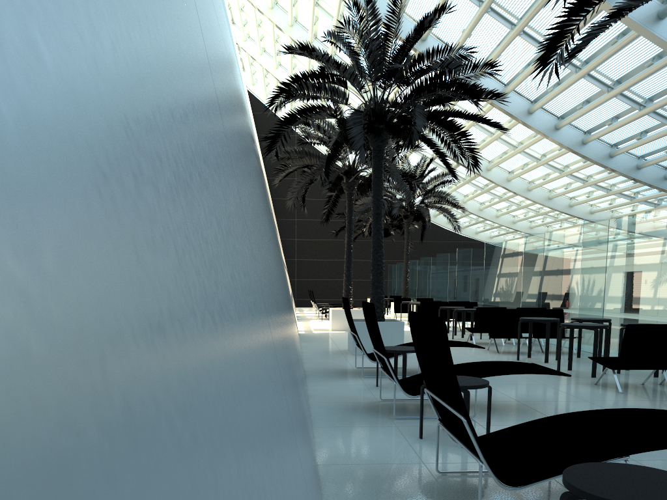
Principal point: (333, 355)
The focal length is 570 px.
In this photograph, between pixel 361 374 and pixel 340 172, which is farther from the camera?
pixel 340 172

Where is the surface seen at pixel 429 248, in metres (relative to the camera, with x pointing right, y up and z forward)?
(6.09, 6.81, 36.02)

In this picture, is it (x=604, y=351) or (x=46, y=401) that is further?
(x=604, y=351)

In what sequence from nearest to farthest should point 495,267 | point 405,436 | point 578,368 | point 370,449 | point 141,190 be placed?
1. point 141,190
2. point 370,449
3. point 405,436
4. point 578,368
5. point 495,267

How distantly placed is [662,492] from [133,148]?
239 centimetres

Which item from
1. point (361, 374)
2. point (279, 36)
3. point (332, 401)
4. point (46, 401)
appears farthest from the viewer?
point (279, 36)

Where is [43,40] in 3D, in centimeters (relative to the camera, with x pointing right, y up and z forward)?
(-17, 18, 33)

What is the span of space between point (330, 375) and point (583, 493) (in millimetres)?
6225

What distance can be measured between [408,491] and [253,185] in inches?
87.9

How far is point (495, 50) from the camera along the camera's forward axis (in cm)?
1503

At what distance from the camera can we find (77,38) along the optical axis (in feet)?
1.32

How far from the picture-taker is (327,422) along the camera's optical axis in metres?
5.52

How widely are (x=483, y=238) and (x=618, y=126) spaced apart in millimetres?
20394

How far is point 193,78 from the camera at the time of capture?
1219 millimetres

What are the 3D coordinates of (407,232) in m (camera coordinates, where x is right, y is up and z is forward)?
(3.18, 5.31, 24.42)

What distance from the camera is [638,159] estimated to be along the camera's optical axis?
17.5 metres

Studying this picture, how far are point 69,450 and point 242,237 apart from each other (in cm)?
145

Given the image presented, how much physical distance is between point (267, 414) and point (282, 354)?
4.40ft

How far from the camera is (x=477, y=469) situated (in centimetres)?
411

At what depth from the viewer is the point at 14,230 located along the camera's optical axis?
241mm

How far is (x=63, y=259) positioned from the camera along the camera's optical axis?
287 millimetres

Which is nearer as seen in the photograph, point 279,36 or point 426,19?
point 426,19

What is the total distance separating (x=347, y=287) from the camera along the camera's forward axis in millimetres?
17122
